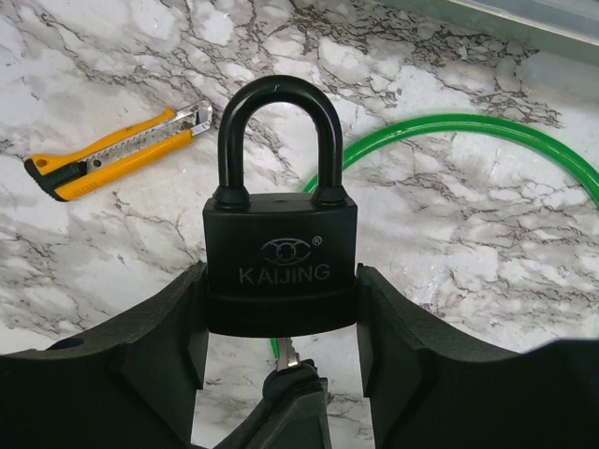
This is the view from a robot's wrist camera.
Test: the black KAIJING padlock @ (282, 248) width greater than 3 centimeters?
yes
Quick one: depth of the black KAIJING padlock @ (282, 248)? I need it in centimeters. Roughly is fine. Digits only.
12
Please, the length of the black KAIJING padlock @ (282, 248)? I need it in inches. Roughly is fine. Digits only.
3
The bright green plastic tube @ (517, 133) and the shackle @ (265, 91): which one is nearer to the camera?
shackle
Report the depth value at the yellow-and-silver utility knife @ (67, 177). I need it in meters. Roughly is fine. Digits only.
0.26
